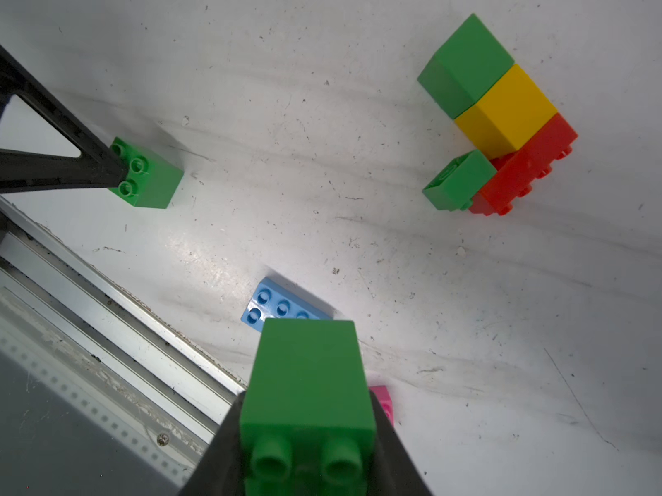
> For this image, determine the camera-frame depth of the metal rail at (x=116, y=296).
216mm
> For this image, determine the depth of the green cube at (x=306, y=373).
77mm
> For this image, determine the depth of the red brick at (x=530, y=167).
187mm
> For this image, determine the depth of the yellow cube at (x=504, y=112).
184mm
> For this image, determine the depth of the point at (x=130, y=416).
223mm
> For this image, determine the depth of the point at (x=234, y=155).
210mm
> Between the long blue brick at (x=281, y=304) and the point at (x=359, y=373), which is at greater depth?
the long blue brick at (x=281, y=304)
